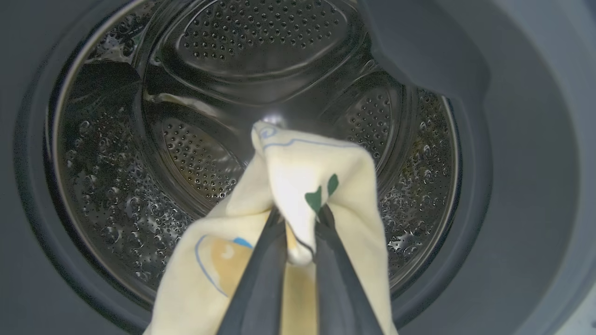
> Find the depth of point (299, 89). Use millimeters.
Point (299, 89) sits about 402mm away.
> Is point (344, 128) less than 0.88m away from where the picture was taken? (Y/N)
Y.
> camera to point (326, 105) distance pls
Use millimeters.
Its depth is about 418mm.
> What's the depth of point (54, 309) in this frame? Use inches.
Maybe 6in.
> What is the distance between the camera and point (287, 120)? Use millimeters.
The depth is 426mm.
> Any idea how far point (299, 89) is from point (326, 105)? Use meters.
Looks like 0.06m.
